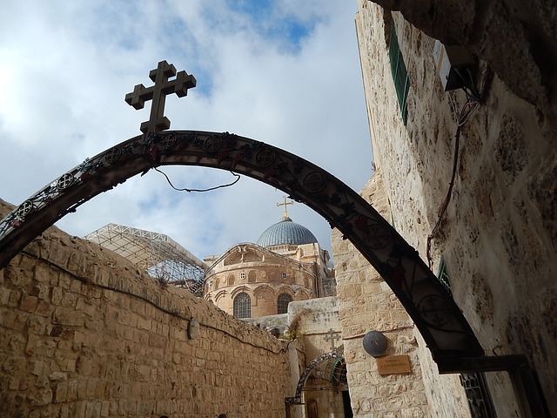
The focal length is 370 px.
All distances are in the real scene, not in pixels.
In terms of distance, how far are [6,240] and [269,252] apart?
25.9 meters

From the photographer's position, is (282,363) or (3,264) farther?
(282,363)

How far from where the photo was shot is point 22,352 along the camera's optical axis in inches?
137

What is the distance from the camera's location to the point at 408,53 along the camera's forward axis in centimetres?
275

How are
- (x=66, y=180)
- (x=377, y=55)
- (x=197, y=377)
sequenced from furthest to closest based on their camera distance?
(x=197, y=377) > (x=377, y=55) > (x=66, y=180)

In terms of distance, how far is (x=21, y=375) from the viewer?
3428mm

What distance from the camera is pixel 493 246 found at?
168 cm

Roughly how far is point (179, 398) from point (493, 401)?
5145 mm

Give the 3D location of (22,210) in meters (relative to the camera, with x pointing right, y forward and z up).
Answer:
(-2.26, 3.30, -0.01)

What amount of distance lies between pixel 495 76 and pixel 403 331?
623 cm

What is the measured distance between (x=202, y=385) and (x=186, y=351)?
81 cm

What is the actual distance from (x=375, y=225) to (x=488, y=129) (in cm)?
96

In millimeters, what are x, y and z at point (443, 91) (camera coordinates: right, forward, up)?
(910, 2062, 651)

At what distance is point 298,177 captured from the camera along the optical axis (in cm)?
269

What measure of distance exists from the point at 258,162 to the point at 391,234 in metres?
1.13

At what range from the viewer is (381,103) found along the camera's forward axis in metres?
4.81

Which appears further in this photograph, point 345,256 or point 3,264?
point 345,256

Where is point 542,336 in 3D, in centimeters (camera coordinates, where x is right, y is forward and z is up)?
(95, 134, -46)

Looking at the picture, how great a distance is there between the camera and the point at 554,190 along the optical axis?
1050 mm

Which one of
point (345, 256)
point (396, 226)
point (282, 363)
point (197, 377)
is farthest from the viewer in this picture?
point (282, 363)

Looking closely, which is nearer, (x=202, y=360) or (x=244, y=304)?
(x=202, y=360)

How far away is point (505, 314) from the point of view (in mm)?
1688

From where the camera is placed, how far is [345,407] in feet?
53.3
